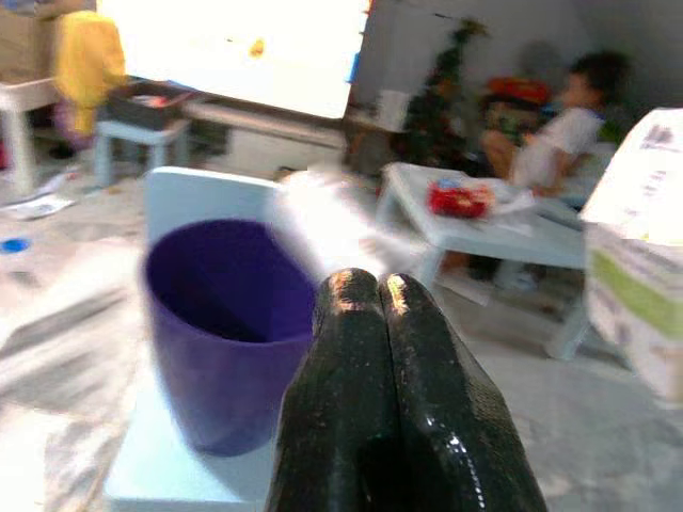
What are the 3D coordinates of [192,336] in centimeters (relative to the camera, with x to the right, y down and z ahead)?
(-15.4, 8.4, 43.6)

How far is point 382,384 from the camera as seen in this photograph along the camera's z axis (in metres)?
0.06

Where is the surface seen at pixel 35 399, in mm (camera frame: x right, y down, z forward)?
(-681, 321, 950)

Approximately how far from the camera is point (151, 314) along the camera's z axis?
1.586 feet

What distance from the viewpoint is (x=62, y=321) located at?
1.14m

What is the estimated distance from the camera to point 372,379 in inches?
2.43

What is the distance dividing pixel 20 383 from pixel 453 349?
120.6 cm

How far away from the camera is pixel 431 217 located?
120.0cm

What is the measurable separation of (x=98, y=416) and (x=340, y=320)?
108.6cm

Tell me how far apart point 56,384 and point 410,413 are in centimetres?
118.0

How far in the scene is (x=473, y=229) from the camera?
119.0cm

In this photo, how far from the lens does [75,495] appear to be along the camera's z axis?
0.82 m

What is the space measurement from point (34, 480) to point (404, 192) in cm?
111.3

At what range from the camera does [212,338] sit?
1.392ft

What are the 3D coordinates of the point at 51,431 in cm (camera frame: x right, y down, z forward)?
(-61.3, 37.1, 90.2)

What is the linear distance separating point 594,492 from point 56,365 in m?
1.35

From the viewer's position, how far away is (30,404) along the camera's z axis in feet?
3.08

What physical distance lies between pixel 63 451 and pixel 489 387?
1.07 m
